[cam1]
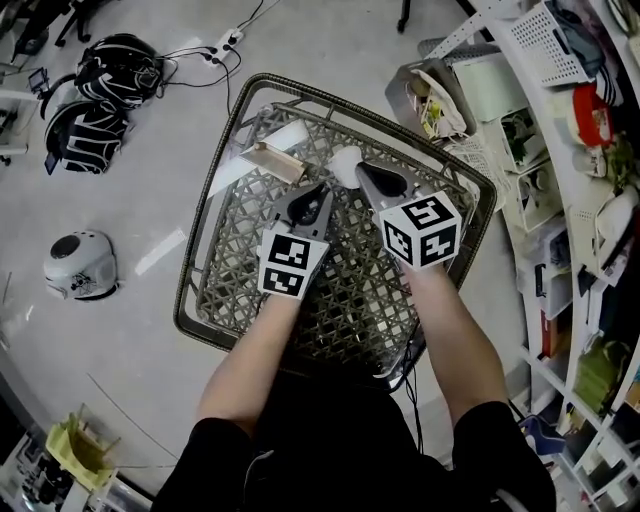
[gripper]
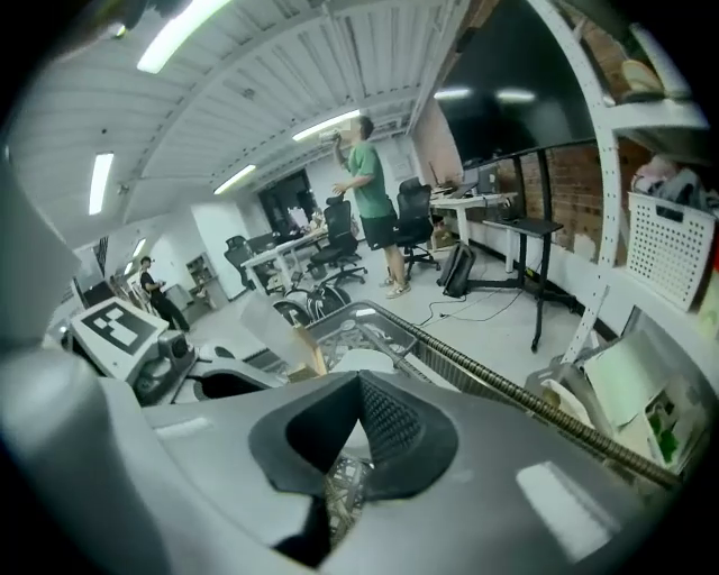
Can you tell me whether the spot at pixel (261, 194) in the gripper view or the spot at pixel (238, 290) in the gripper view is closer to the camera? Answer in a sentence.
Looking at the spot at pixel (261, 194) in the gripper view and the spot at pixel (238, 290) in the gripper view, the camera sits closer to the spot at pixel (238, 290) in the gripper view.
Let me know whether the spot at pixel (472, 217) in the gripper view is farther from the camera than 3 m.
no
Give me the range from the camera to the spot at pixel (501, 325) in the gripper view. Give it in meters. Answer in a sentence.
The spot at pixel (501, 325) in the gripper view appears at a camera distance of 0.93 m.
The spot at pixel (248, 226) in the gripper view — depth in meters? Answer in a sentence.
The spot at pixel (248, 226) in the gripper view lies at roughly 4.05 m from the camera.
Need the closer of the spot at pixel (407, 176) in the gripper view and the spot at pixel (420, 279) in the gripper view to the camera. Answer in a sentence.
Of the spot at pixel (407, 176) in the gripper view and the spot at pixel (420, 279) in the gripper view, the shallower in depth is the spot at pixel (420, 279) in the gripper view.
